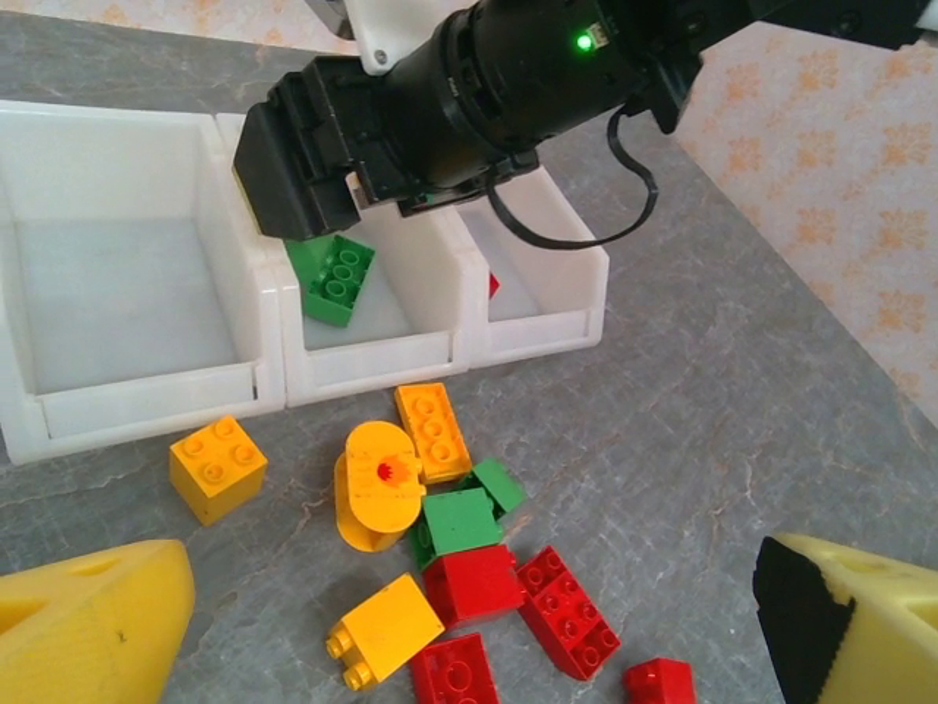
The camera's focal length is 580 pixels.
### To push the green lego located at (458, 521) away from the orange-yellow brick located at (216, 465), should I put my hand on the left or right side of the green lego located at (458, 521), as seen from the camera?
left

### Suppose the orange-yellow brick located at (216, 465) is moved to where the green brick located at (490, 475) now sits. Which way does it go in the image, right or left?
right

